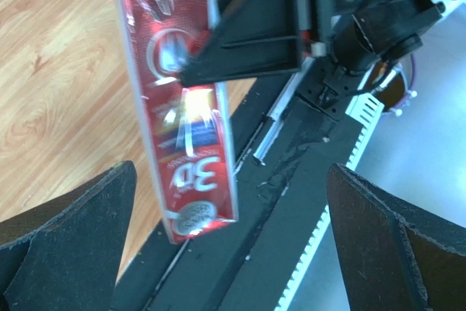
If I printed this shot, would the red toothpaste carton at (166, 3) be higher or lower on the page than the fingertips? higher
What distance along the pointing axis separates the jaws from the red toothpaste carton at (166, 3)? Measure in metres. 0.131 meters
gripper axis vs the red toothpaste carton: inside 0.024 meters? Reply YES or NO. NO
